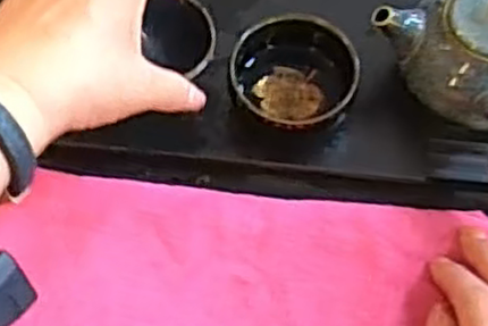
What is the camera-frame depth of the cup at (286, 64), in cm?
48.3
